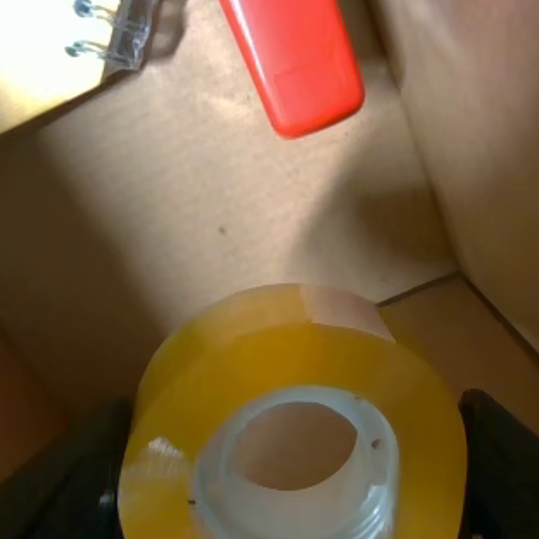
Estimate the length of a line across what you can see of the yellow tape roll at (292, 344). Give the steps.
Actual size ~ 4.6 cm
Opposite edges: (135, 414), (458, 414)
Apparent size = 458 - 135 = 323 px
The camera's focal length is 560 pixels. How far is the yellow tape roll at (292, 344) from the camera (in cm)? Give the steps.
Distance = focal length * actual size / apparent size = 560 * 4.6 / 323 = 8.0 cm
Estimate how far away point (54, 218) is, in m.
0.149
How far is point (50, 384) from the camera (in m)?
0.168
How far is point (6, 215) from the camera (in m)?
0.147
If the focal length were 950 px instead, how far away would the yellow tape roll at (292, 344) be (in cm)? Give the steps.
Distance = focal length * actual size / apparent size = 950 * 4.6 / 323 = 13.5 cm
